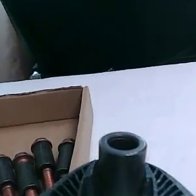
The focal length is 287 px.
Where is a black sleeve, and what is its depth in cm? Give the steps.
Pixel: (121, 158)
Endpoints: (93, 179), (145, 180)
Size in the image = sqrt((145 - 93)^2 + (180 - 179)^2) = 52 px
Actual size ≈ 2.2 cm
Depth = focal length * actual size / size in the image = 287 * 2.2 / 52 = 12.1 cm
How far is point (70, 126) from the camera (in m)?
0.33
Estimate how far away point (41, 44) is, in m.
0.65
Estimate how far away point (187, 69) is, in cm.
41.2
